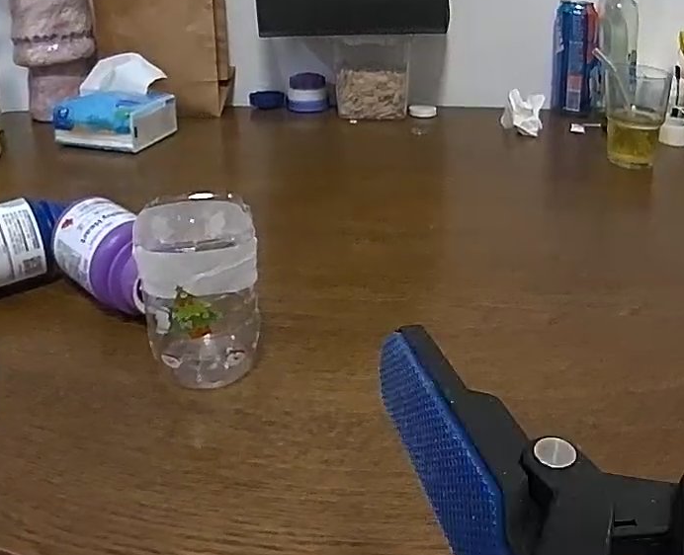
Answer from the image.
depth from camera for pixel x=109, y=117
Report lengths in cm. ~66.7 cm
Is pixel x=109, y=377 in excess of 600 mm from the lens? no
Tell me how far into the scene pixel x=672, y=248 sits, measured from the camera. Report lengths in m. ~0.469 m
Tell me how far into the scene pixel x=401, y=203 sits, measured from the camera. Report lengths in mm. ~553 mm
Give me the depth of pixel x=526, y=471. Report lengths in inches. ~3.5 in
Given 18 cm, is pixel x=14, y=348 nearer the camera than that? no
